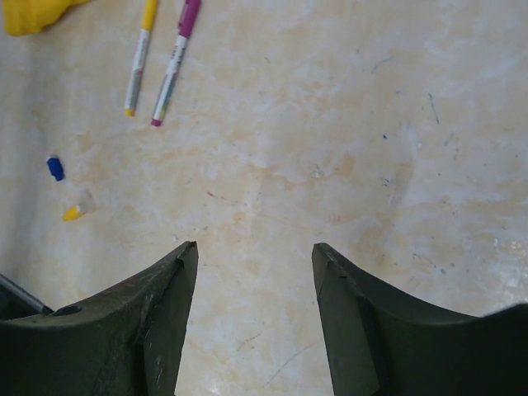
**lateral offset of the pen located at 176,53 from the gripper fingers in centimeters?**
9 centimetres left, more or less.

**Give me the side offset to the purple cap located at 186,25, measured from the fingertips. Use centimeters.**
Roughly 8 centimetres left for the purple cap located at 186,25.

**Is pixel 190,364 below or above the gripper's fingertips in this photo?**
In the photo, pixel 190,364 is below the gripper's fingertips.

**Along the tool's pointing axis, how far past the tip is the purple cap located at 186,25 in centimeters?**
About 28 centimetres along the axis.

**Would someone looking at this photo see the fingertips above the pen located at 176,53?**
No.

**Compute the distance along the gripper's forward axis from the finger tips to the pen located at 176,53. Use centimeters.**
Roughly 26 centimetres ahead of the tips.

